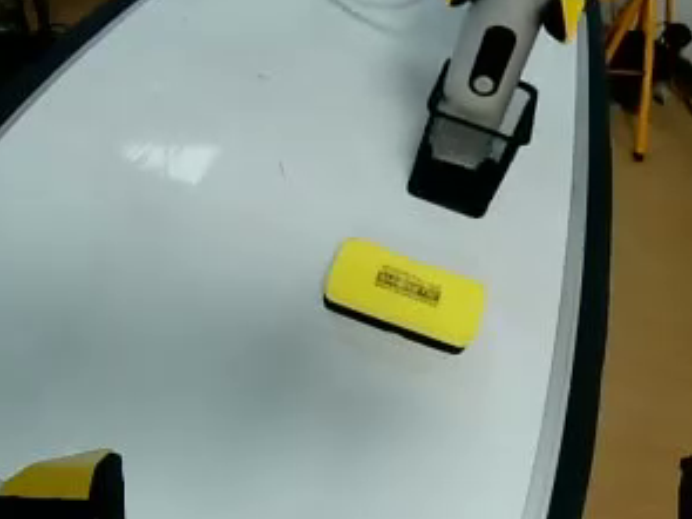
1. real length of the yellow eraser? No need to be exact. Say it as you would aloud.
One hundred nine millimetres.
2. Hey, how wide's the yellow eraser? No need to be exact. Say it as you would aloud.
Fifty-three millimetres.
